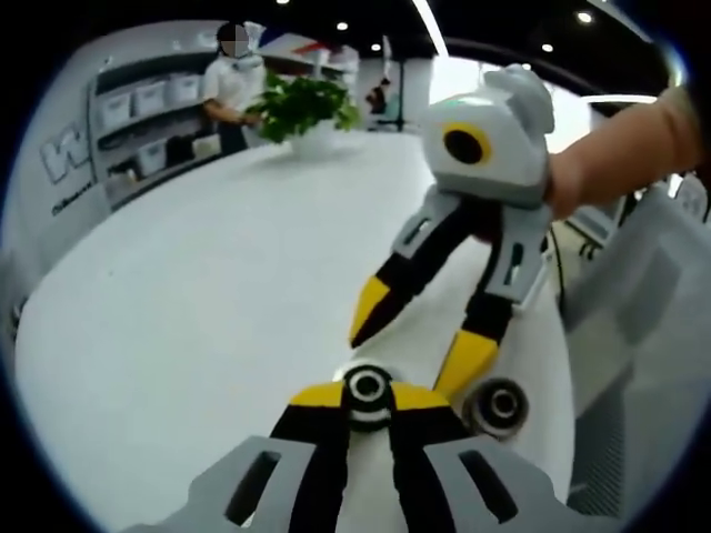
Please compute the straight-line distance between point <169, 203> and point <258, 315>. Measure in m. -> 0.539
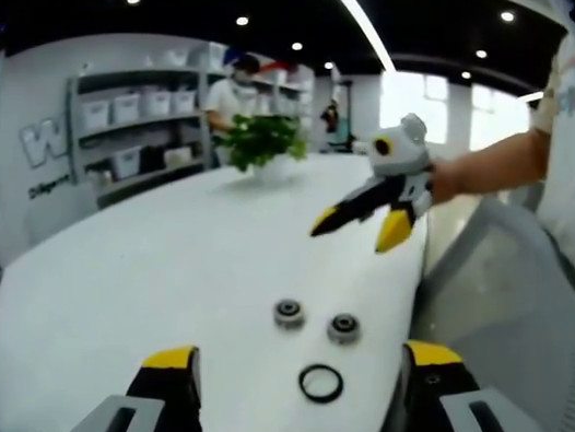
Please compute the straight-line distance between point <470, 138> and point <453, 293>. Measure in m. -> 5.325
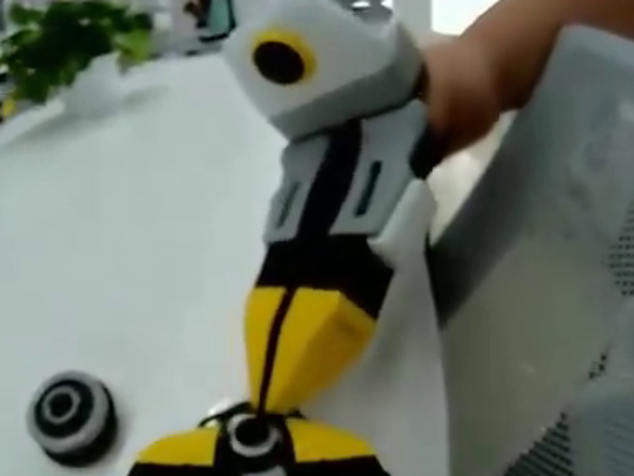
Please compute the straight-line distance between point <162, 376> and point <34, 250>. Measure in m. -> 0.191
